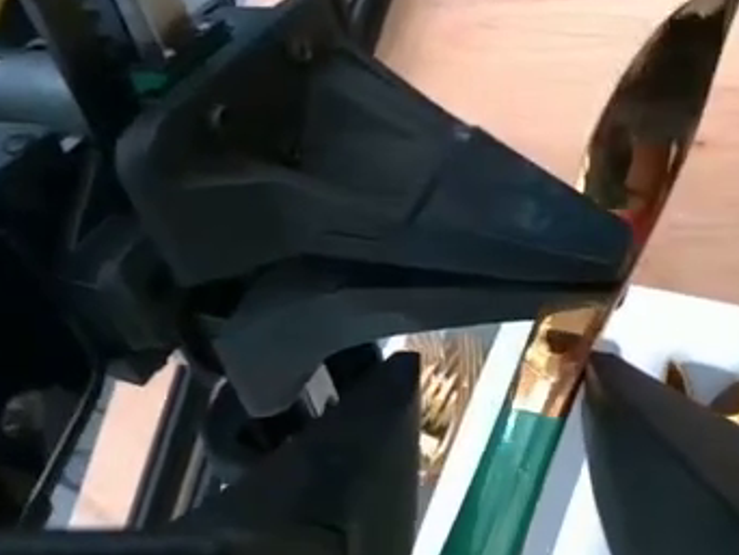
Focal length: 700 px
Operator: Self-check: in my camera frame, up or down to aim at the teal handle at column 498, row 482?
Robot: down
